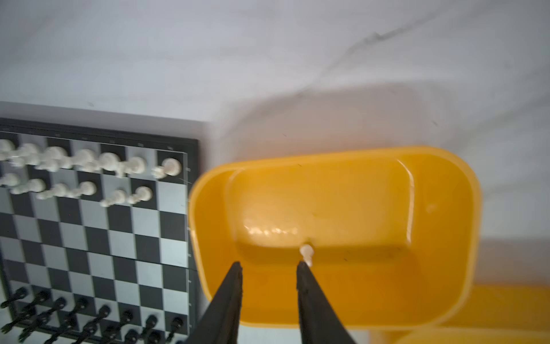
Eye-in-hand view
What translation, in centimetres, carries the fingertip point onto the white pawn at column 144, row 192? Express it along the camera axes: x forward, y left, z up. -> (13.3, 14.5, 1.7)
